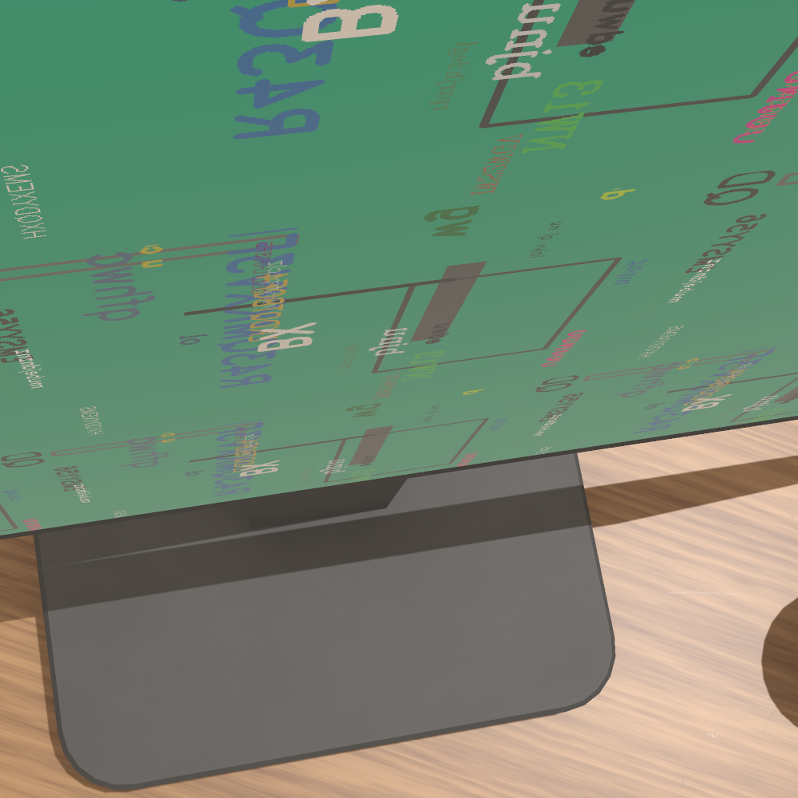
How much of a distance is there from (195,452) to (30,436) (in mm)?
57

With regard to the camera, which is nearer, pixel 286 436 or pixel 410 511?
pixel 286 436

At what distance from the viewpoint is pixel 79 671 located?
1.868ft

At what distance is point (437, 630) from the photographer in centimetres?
59.0

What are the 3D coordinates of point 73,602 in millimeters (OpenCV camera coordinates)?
(-125, 78, 575)

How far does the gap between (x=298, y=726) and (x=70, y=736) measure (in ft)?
0.280

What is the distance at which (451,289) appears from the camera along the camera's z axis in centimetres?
27.7

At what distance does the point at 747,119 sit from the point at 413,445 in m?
0.217

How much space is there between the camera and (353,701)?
0.580 meters

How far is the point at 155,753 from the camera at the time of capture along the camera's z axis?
1.856 ft

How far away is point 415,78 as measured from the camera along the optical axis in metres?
0.185

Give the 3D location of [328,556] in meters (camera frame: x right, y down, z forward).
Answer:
(-0.028, 0.062, 0.592)

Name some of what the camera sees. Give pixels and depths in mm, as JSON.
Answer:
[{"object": "monitor", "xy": [364, 333], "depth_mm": 297}]

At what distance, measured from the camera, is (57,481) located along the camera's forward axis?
1.264 ft

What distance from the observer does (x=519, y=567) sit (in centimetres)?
60.1

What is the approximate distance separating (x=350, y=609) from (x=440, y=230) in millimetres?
363

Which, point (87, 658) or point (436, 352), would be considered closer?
point (436, 352)

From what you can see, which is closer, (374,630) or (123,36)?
(123,36)
